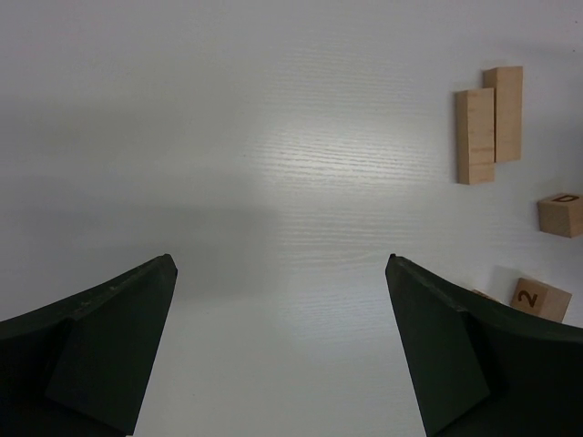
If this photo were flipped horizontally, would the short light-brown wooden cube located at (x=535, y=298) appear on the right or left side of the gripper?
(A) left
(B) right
A
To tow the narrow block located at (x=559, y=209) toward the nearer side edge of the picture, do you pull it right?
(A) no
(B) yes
B
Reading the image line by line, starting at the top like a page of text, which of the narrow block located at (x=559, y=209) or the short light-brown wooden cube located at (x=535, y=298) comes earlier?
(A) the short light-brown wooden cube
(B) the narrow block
B
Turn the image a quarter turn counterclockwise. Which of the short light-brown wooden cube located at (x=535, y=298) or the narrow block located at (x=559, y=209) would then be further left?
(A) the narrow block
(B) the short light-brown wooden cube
A
